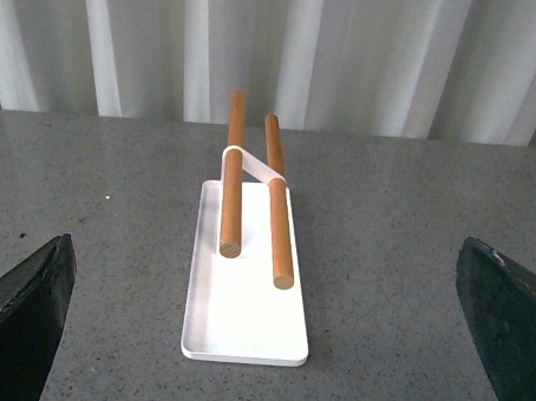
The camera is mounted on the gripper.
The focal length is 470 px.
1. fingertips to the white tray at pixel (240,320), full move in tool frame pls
right by 11 millimeters, down by 265 millimeters, forward by 211 millimeters
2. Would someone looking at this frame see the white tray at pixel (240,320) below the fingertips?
yes
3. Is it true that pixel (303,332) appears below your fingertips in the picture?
yes
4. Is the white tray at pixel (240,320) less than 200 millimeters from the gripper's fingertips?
no
